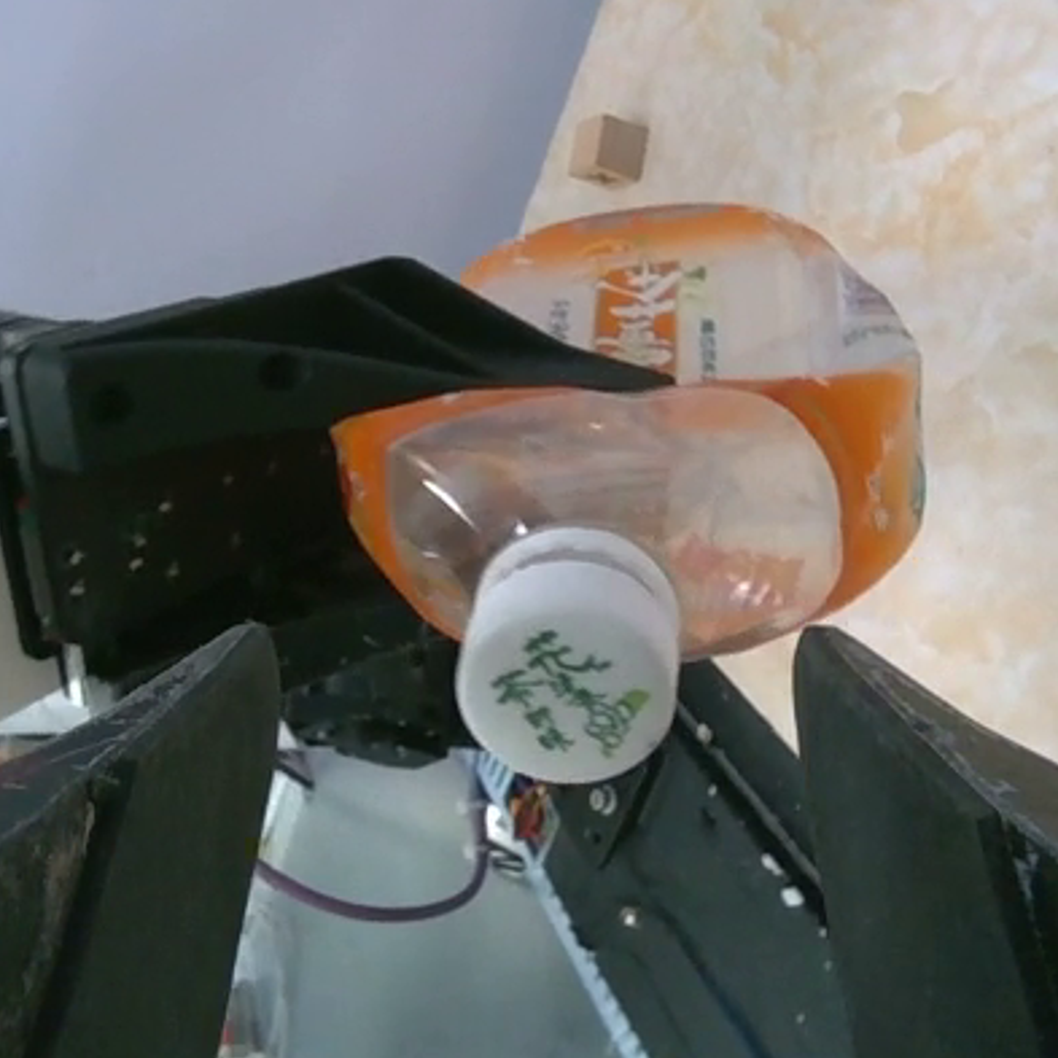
Question: How far apart are the white cap at (572, 631) and the orange bottle at (612, 537) in real space, point to point?
Answer: ~2.3 centimeters

Question: How wide is the white cap at (572, 631), so I know how far to open the claw?
Answer: ~2.9 centimeters

